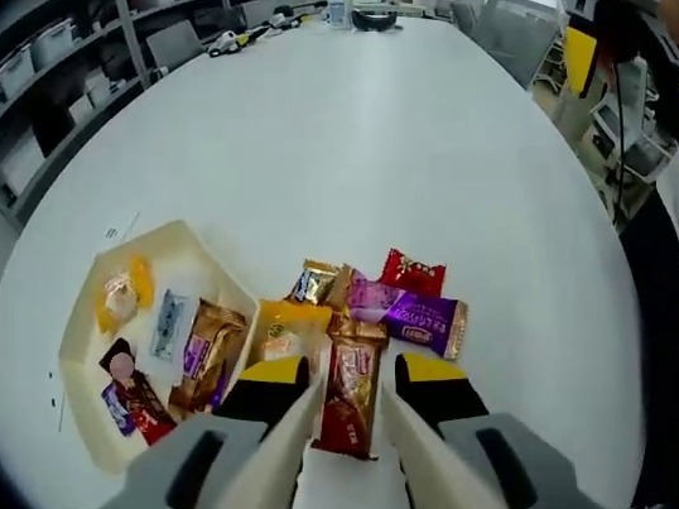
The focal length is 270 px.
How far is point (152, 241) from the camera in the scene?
19.3cm

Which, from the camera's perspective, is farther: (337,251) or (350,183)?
(350,183)

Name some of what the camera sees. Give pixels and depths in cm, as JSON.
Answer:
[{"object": "brown snack bar", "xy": [351, 394], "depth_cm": 13.5}]

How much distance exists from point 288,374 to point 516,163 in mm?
311

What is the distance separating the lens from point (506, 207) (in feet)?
0.694

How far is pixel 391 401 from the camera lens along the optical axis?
3.02 inches

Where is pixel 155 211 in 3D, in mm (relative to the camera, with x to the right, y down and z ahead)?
(-211, -45, 249)

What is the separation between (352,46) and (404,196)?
0.610 meters

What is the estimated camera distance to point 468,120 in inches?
11.79

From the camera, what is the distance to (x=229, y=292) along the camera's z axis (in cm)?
16.9

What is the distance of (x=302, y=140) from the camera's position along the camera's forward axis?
28.8 centimetres

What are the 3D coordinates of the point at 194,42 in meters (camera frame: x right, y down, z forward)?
(-1.308, -1.824, 1.512)

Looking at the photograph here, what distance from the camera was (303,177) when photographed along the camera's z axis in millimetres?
251

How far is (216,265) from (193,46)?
2.556 metres

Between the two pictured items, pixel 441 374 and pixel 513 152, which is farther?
pixel 513 152

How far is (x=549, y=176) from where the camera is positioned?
23.3cm

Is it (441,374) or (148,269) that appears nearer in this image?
(441,374)

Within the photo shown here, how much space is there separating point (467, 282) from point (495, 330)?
0.041 metres
